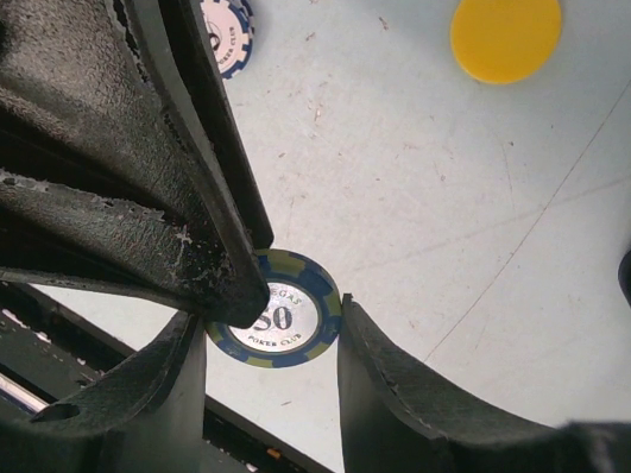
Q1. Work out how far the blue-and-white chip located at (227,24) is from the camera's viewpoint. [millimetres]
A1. 255 mm.

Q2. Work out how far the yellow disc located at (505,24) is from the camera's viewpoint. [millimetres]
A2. 254 mm.

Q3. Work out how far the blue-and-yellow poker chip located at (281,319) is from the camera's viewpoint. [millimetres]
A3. 141 mm.

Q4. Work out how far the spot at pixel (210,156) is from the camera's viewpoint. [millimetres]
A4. 100 mm.

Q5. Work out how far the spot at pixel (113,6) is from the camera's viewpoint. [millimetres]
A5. 79 mm.

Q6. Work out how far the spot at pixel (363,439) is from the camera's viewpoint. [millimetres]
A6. 94 mm.

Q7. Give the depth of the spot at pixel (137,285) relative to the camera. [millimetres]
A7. 114 mm.

